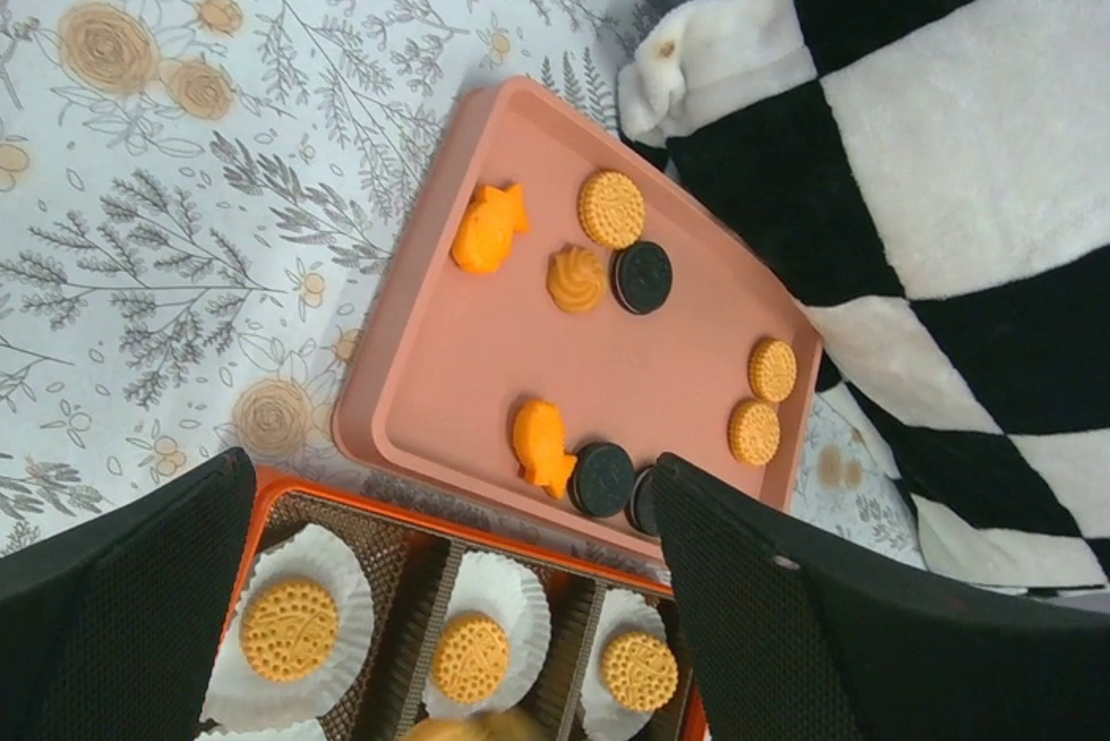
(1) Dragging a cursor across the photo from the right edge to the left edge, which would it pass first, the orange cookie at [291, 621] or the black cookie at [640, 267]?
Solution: The black cookie.
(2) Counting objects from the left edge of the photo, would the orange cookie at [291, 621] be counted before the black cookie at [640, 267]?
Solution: Yes.
